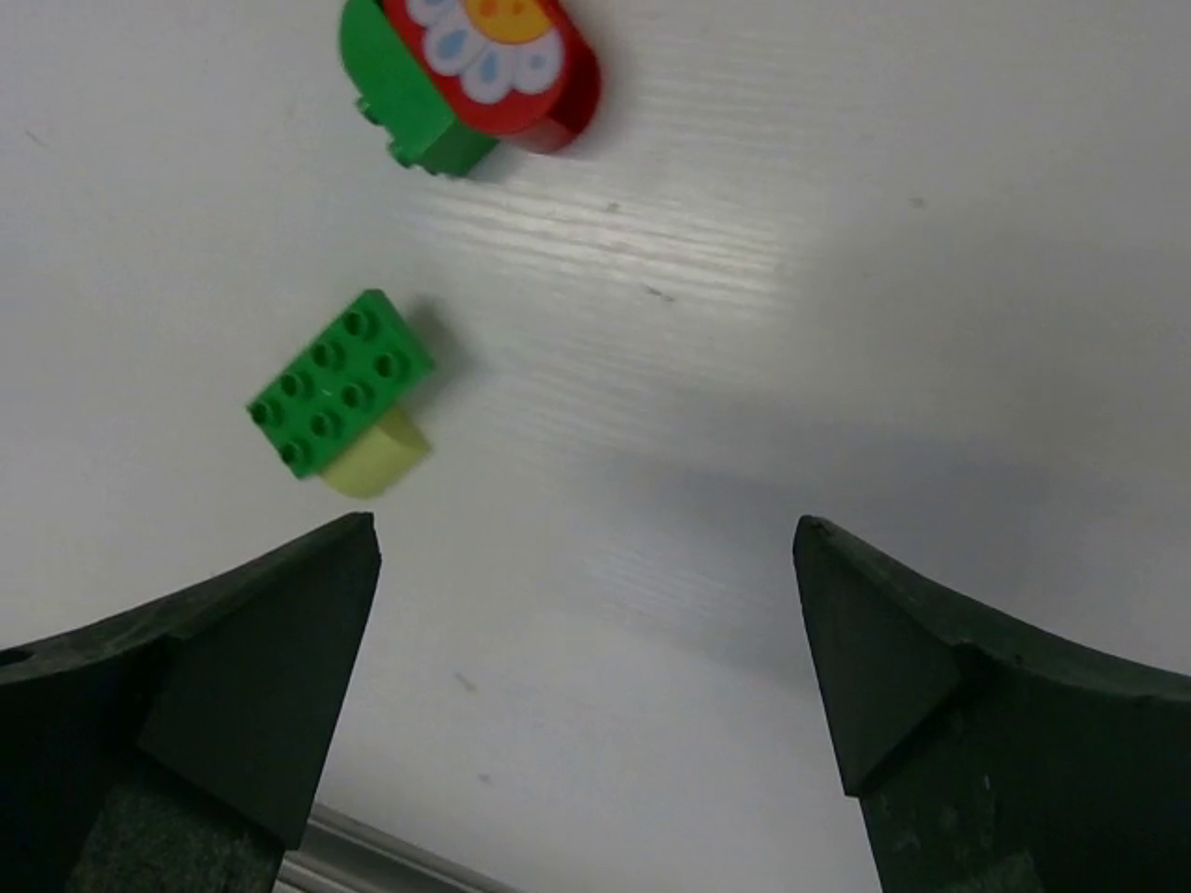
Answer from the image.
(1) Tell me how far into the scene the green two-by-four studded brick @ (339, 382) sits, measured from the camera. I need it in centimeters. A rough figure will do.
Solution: approximately 23cm
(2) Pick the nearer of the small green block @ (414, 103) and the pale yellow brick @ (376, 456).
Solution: the small green block
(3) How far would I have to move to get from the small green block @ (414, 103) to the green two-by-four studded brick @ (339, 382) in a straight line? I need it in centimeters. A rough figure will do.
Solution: approximately 9cm
